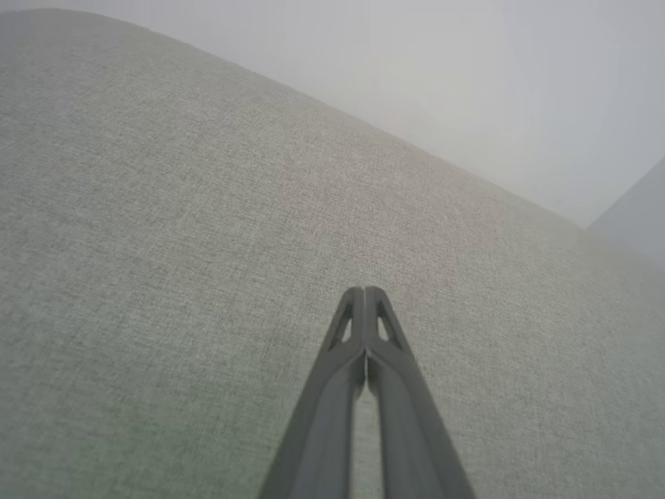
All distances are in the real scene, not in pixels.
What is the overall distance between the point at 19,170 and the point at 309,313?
6.81 inches

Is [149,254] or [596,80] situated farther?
[596,80]

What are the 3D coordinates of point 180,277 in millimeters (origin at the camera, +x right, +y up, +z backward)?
(-75, -14, -177)

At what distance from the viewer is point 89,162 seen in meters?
0.207

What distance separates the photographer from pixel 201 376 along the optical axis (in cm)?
15.1

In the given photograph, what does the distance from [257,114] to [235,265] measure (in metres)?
0.174

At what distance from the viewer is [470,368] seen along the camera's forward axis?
0.640 ft

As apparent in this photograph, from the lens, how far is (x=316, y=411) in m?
0.064

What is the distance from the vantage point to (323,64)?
54.8 cm

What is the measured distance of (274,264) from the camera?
199 millimetres

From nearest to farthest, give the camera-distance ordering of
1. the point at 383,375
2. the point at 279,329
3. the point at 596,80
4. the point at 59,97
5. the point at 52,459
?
the point at 383,375
the point at 52,459
the point at 279,329
the point at 59,97
the point at 596,80

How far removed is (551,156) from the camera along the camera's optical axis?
0.593 m

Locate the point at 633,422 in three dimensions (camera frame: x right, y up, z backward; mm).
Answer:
(209, -122, -209)

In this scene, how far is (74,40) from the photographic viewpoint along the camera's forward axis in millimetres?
306

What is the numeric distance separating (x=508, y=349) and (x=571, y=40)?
1.731ft

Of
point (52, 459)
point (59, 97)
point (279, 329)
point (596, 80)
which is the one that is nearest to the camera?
point (52, 459)

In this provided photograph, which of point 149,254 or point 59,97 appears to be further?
point 59,97

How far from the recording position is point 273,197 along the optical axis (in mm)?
234

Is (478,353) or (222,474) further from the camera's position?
(478,353)

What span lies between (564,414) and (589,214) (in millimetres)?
644

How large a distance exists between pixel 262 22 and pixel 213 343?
1.767 ft

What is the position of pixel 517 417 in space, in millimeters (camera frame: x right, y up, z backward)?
(107, -98, -186)

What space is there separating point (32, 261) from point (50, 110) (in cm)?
12.8
